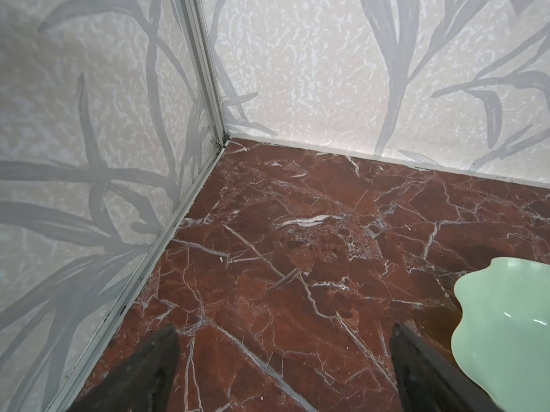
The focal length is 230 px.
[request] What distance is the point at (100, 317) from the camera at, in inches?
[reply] 14.5 inches
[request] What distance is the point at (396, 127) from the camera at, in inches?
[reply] 18.9 inches
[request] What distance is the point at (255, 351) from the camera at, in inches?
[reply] 11.8 inches
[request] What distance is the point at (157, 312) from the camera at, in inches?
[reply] 13.1 inches
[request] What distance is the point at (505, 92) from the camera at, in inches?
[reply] 15.2 inches
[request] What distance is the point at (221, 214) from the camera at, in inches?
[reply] 16.9 inches
